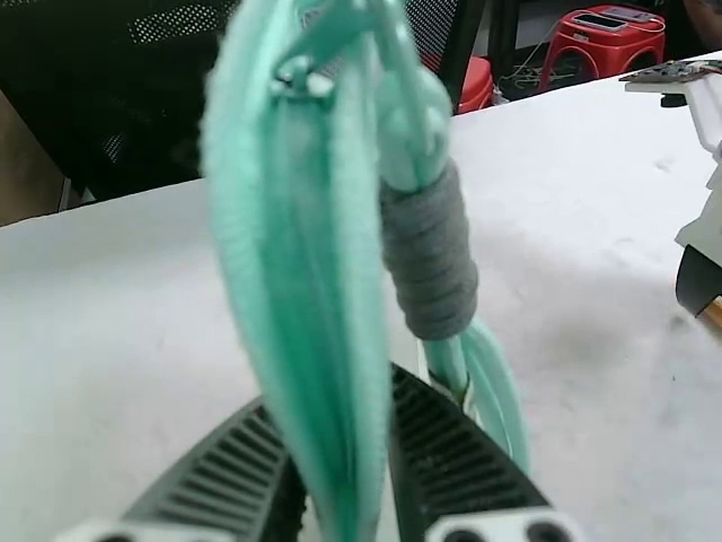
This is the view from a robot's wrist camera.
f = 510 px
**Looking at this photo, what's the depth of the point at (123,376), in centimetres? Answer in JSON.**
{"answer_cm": 30.6}

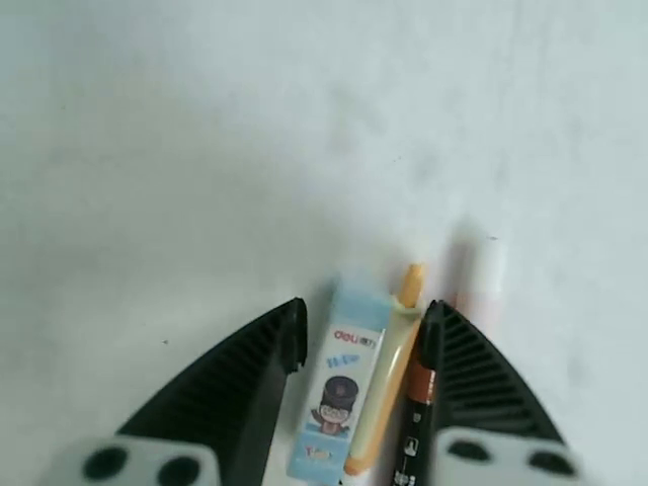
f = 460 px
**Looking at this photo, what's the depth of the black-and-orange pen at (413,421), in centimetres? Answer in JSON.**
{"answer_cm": 15.0}

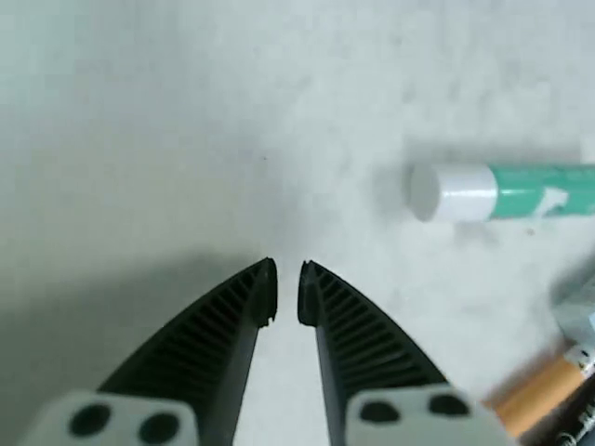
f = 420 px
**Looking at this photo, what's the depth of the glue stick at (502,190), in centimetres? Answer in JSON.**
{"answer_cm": 15.1}

